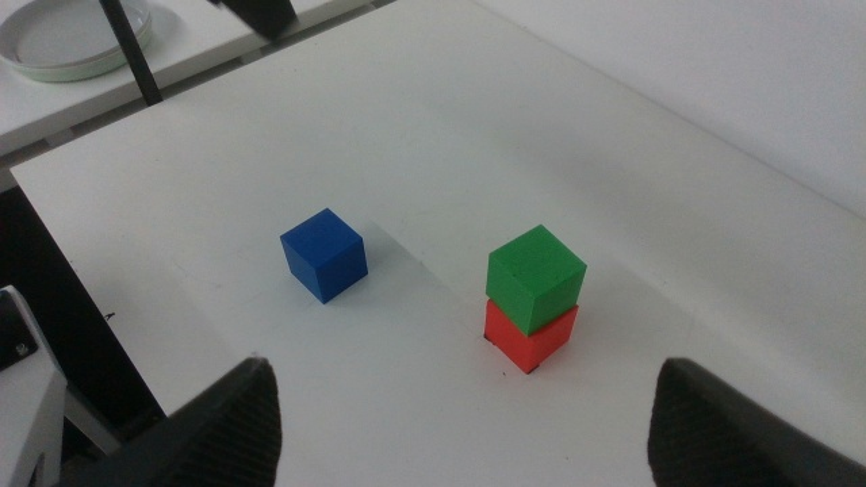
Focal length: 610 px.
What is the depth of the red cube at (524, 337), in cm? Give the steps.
True size ≈ 6.5 cm
Edge pixels: (484, 335), (567, 340)
Apparent size = √((567 - 484)² + (340 - 335)²) = 83 px
Depth = focal length × true size / apparent size = 610 × 6.5 / 83 = 47.8 cm
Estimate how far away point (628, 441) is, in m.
0.45
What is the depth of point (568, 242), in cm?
57.3
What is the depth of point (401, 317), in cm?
51.7
